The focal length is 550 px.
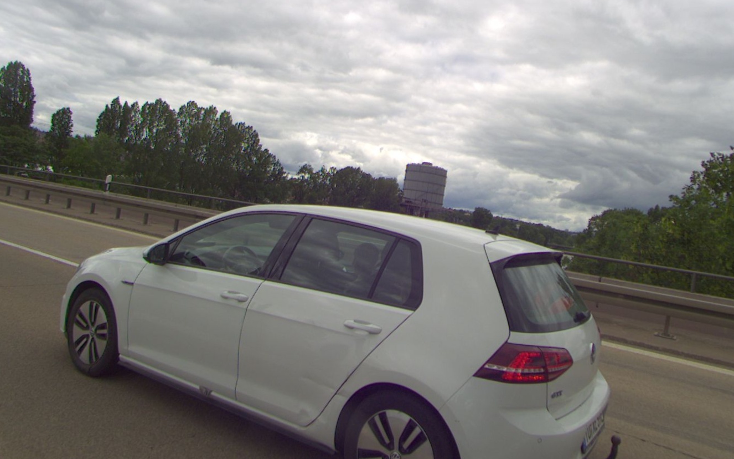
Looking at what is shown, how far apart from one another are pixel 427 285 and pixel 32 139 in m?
93.3

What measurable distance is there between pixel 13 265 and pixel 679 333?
10.1m

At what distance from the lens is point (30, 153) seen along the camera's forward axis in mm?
80273

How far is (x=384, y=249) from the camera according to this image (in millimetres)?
2963

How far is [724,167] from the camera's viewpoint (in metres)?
11.1

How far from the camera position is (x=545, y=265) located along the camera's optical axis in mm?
2551

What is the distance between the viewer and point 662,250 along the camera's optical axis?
10.5 m

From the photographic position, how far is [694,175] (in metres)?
17.2

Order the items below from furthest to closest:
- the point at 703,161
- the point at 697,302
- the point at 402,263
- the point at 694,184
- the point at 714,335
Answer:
the point at 694,184 > the point at 703,161 > the point at 714,335 > the point at 697,302 > the point at 402,263

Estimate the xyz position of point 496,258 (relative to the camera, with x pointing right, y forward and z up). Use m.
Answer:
(0.64, 2.65, -0.14)

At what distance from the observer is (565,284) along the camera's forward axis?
8.11ft

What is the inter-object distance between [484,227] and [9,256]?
26.3 feet

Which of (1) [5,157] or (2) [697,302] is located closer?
(2) [697,302]

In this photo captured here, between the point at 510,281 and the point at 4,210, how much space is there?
17.0 metres

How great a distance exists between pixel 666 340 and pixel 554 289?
686 centimetres

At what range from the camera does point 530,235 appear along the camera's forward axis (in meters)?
3.13

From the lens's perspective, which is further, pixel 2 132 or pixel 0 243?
pixel 2 132

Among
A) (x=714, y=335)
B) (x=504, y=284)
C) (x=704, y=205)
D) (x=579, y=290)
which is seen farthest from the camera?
(x=704, y=205)

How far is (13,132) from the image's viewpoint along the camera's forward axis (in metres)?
81.8

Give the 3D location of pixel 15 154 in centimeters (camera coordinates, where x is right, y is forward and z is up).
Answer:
(-4826, 7827, 1011)

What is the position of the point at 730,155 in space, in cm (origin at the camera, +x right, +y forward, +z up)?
(785, 1125, 153)

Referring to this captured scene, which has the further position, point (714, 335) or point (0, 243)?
point (0, 243)

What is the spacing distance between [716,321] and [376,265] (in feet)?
23.0
